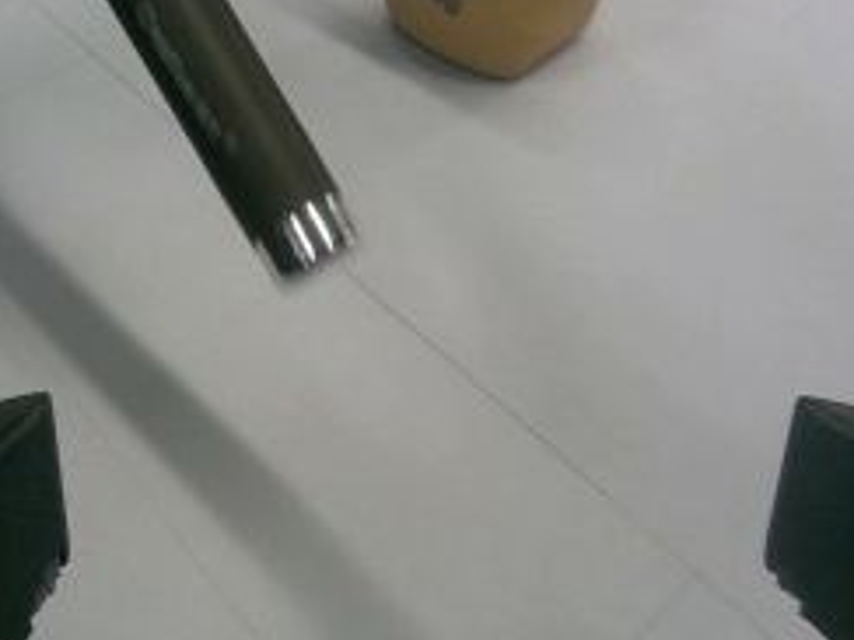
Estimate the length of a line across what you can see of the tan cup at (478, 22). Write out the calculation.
True size ≈ 7.5 cm
Edges: (393, 22), (586, 22)
Size in pixels = 586 - 393 = 193 px
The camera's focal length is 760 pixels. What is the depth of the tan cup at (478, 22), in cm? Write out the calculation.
Depth = focal length · true size / size in pixels = 760 · 7.5 / 193 = 29.5 cm
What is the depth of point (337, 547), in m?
0.199
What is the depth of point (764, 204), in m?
0.255
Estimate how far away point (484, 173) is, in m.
0.271
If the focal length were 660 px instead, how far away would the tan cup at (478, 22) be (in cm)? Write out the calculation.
Depth = focal length · true size / size in pixels = 660 · 7.5 / 193 = 25.6 cm
